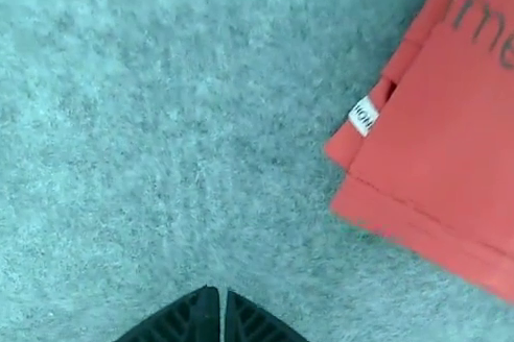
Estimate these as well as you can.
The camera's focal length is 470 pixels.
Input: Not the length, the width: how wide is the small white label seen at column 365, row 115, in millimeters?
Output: about 11 mm
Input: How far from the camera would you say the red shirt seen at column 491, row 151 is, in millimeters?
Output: about 193 mm
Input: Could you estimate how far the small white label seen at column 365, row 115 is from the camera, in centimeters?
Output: about 19.6 cm
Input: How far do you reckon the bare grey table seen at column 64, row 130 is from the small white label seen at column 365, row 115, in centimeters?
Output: about 13.3 cm
